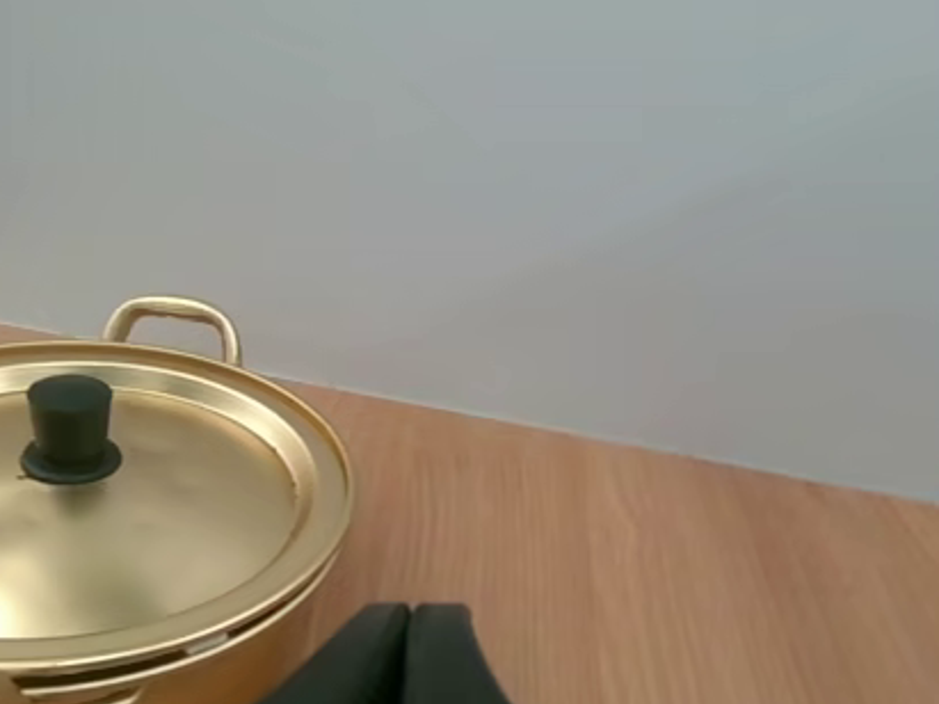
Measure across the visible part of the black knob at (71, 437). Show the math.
Actual span: about 3.2 cm
Edge pixels: (71, 373), (71, 483)
Apparent span = 483 - 373 = 110 px
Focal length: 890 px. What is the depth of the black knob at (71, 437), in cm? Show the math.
Distance from the camera = focal length * actual span / apparent span = 890 * 3.2 / 110 = 25.9 cm
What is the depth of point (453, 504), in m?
0.422
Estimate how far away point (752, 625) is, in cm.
38.5
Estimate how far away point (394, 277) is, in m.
0.469
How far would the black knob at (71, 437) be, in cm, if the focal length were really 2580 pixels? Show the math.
Distance from the camera = focal length * actual span / apparent span = 2580 * 3.2 / 110 = 75.1 cm
